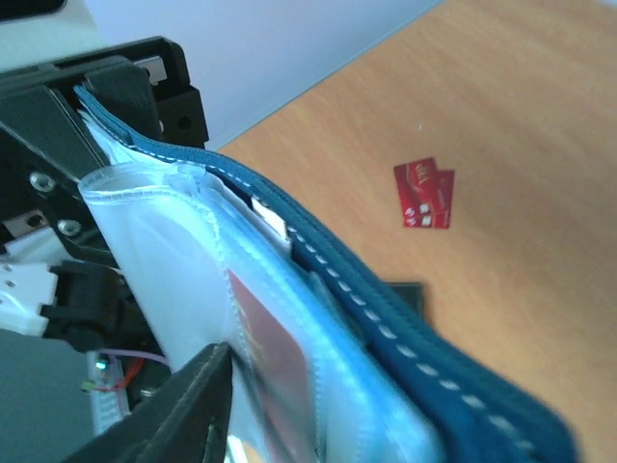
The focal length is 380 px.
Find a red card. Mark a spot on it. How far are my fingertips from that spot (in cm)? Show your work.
Where the fingertips would meet: at (308, 363), depth ≈ 9.5 cm
Red card: at (424, 194), depth ≈ 47.2 cm
Ahead = object depth − fingertip depth = 47.2 − 9.5 = 37.7 cm
Right of the fingertips ≈ 14.7 cm
Down from the fingertips ≈ -7.6 cm
Straight-line distance = √(ahead² + right² + down²) = √(37.7² + 14.7² + (-7.6)²) = 41.2 cm
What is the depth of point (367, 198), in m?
0.50
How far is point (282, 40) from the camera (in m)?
0.64
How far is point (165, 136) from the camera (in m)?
0.17
